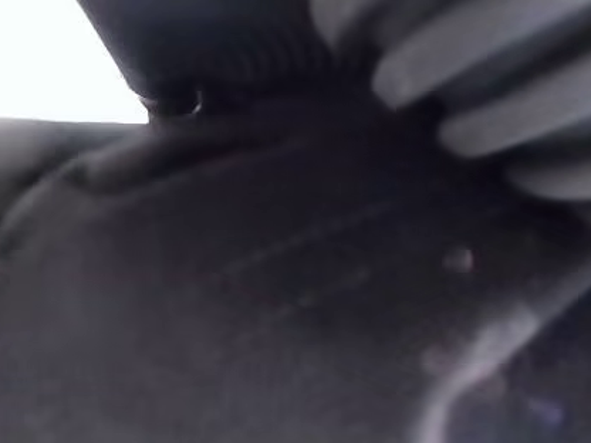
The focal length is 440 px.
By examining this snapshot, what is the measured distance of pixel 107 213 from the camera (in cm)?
7.0

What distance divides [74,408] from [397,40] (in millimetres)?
69

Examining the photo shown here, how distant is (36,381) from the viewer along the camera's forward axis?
6.3 cm

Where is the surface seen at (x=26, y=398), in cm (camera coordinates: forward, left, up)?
(6.3, 3.8, -2.5)

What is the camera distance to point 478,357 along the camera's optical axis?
0.067 metres

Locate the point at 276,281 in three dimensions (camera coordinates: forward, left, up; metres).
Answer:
(0.068, 0.003, -0.009)

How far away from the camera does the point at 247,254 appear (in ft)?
0.228

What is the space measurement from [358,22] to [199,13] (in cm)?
2.2

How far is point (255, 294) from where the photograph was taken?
0.223ft

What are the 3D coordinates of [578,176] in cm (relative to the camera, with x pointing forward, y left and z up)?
(6.6, -4.2, 0.7)

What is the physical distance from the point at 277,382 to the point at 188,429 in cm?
1.4

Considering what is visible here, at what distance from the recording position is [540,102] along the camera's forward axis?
0.060 m

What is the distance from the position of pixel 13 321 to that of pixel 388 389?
2.21 inches

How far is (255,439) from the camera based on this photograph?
2.42 inches

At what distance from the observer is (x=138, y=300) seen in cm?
6.7

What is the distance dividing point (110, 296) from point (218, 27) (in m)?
0.042

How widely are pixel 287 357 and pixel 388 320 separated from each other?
0.65 inches

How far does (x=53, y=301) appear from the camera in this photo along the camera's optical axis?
67 millimetres
